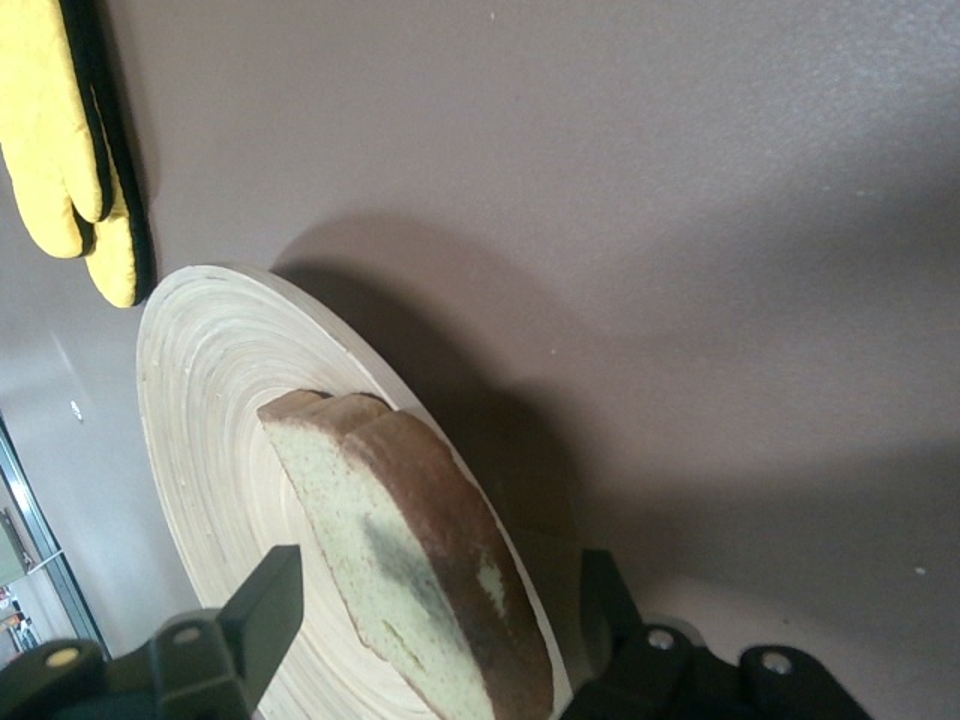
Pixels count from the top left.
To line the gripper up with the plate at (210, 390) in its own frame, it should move 12.7 cm left and 3.0 cm up.
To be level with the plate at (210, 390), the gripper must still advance 13.6 cm.
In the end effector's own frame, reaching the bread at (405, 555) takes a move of 1.0 cm left, 0.9 cm up and 0.7 cm back.
